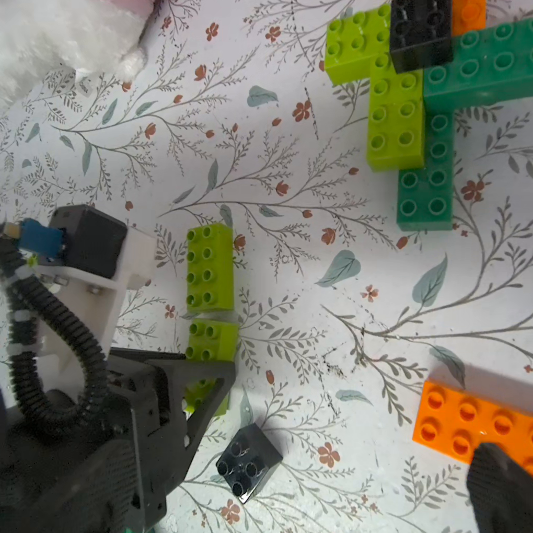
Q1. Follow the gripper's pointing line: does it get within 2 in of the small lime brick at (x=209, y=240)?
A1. nope

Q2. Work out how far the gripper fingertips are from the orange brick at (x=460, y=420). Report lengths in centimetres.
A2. 12.5

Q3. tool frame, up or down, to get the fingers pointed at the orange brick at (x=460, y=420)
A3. down

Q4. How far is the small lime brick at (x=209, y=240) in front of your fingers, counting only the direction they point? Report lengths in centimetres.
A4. 19.4

